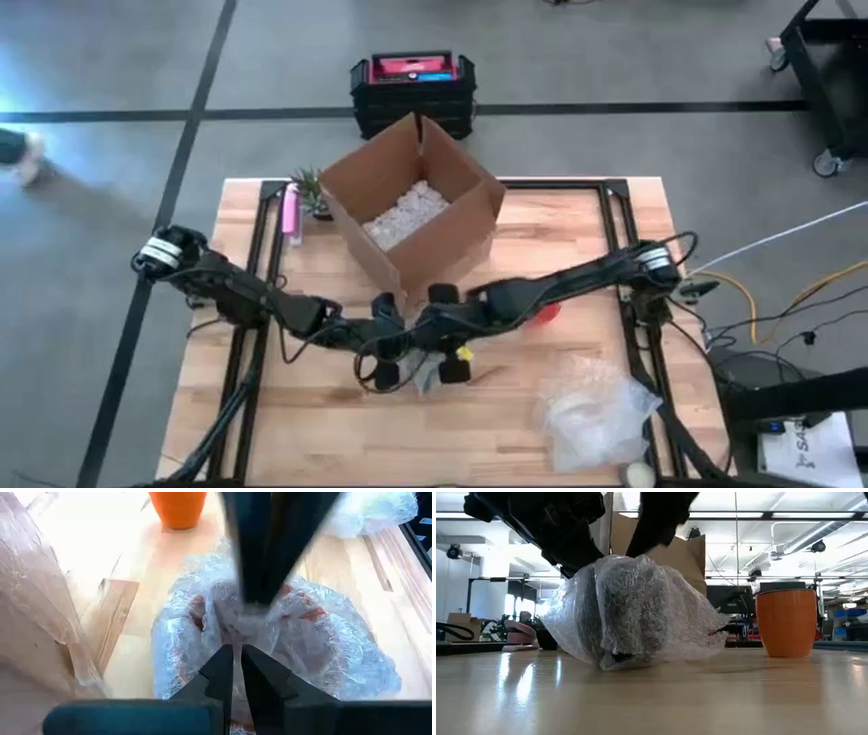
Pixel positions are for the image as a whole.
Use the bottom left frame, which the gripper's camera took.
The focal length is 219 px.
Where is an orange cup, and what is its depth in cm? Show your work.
Position in the image: (180, 508)
Opposite edges: (156, 510), (201, 510)
Span in pixels = 201 - 156 = 45 px
True span: about 6.4 cm
Depth = focal length * true span / span in pixels = 219 * 6.4 / 45 = 31.1 cm
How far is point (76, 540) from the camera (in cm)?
29.3
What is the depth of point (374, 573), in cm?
30.2
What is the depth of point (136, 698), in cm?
19.8
